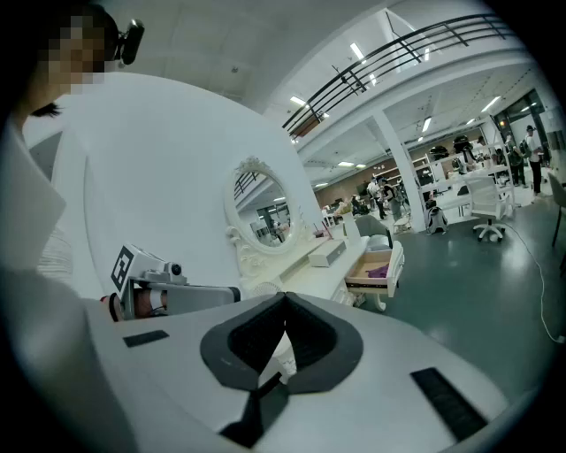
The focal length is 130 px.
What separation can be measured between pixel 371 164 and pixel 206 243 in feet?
21.221

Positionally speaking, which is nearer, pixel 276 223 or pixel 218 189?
pixel 218 189

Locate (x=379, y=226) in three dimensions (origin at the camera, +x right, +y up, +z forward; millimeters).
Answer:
(1125, -12, 1392)

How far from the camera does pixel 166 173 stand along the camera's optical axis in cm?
54.4

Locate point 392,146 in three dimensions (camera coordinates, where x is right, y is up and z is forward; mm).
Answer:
(2006, 1489, 1879)

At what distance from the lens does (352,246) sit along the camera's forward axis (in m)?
0.898

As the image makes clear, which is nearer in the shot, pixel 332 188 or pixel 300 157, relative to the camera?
pixel 300 157

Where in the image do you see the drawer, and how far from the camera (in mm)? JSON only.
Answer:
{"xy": [376, 269], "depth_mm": 705}

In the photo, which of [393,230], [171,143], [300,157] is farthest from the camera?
[300,157]

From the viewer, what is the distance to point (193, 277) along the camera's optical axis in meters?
0.549

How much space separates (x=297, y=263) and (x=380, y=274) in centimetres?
50.3

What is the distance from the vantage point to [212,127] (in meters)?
0.760

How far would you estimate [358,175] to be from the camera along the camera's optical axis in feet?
17.552

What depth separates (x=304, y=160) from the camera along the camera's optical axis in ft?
11.219

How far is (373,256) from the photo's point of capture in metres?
0.810

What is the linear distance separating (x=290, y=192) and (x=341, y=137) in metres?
2.821

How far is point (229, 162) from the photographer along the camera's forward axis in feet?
2.626

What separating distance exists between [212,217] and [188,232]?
0.149 metres
